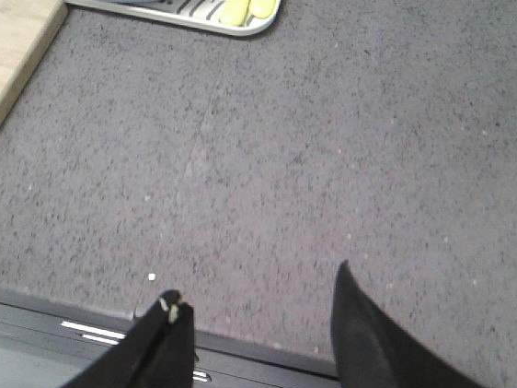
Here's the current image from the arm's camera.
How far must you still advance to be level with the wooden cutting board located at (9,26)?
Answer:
Still 13.0 inches.
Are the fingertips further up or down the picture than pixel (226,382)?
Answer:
The fingertips are further up in the picture.
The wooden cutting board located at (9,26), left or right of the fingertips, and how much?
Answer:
8.6 inches left to line up with the wooden cutting board located at (9,26).
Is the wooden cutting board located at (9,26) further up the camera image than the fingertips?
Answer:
Yes.
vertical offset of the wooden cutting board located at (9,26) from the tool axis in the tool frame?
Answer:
The up/down move of the end effector in its own frame that lines it up with the wooden cutting board located at (9,26) is 2.7 inches up.
